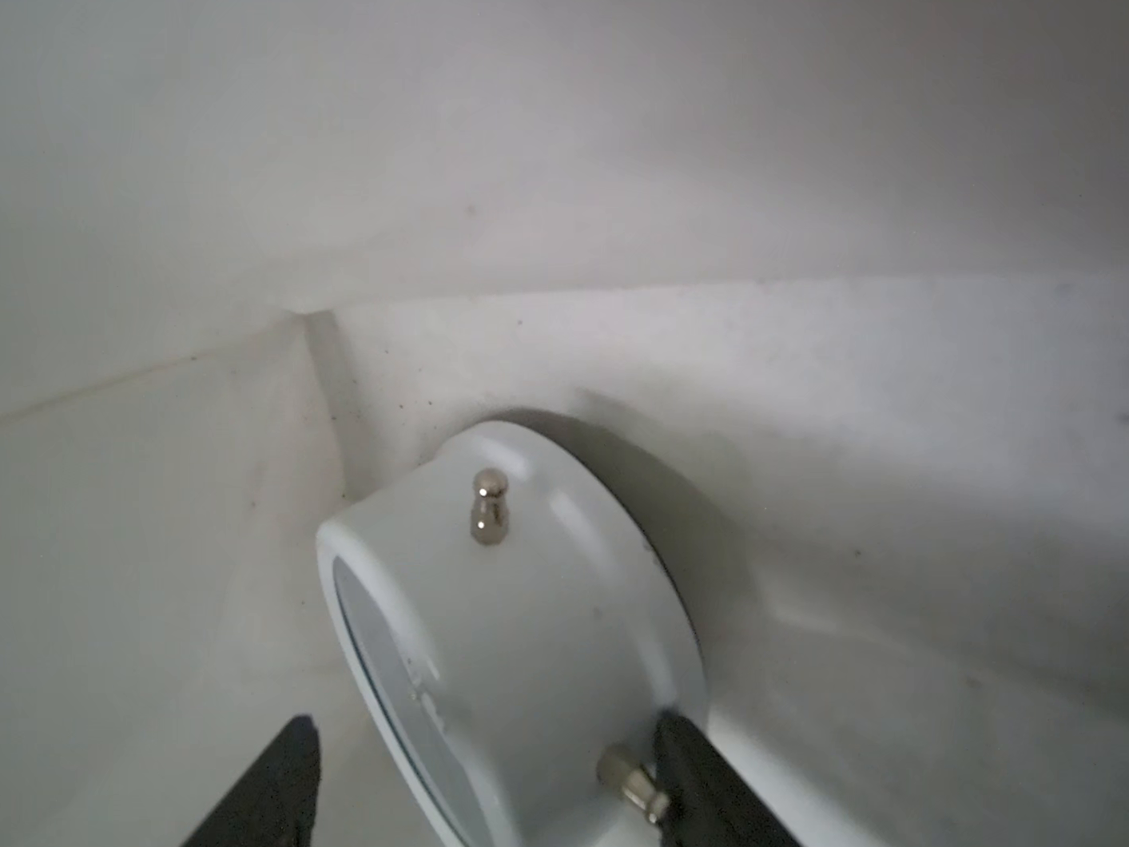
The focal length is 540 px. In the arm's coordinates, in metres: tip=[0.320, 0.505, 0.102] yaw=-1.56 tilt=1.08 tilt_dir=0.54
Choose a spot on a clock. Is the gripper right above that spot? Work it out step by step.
Clock: pixel (527, 617)
Spot straight below the gripper: (506, 739)
Gap right in the image ≈ 0.008 m
Gap up in the image ≈ 0.019 m
Image right, in the arm's axes = (cos(yaw), sin(yaw)) = (cos(-1.56), sin(-1.56)) = (0.011, -1.000)
Image up, in the arm's axes = (-sin(yaw), cos(yaw)) = (1.000, 0.011)
Move = gap right × image right + gap up × image up = 0.008 × (0.011, -1.000) + 0.019 × (1.000, 0.011) = (0.019, -0.008) m
Target = tip + move = (0.320, 0.505) + (0.019, -0.008) = (0.339, 0.497) m
Distance to move = √(0.019² + (-0.008)²) = 0.021 m
Lined up (within 0.02 m)? 0.021 ≥ 0.02, so no
